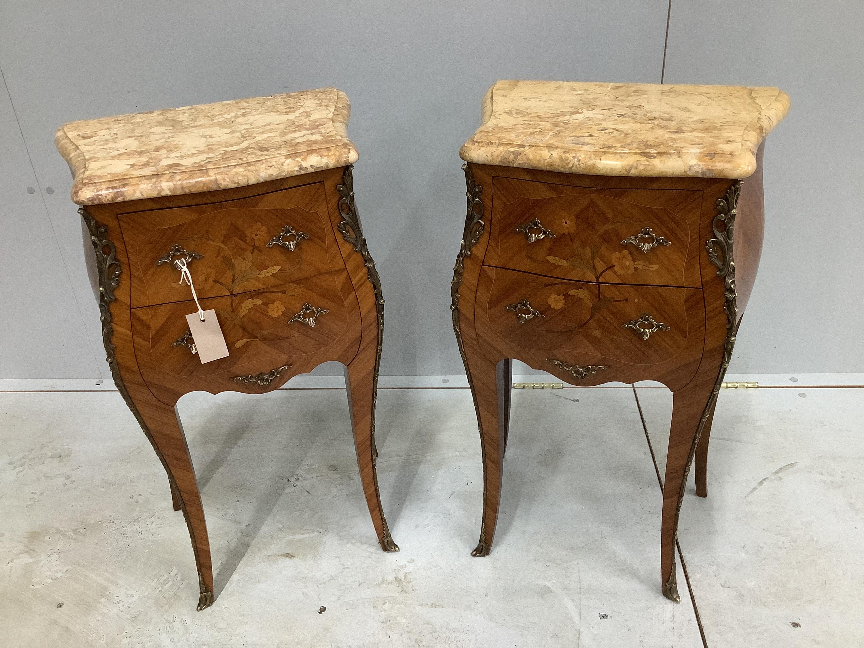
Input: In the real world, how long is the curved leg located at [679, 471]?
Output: 0.33 m
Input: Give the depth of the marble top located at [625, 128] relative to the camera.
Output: 1.22 m
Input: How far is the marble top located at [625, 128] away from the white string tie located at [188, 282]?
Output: 0.63 m
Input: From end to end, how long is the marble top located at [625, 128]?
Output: 0.40 m
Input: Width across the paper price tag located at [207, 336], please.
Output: 0.04 m
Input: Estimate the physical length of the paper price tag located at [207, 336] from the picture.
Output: 0.07 m
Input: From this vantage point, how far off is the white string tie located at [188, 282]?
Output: 1.25 m
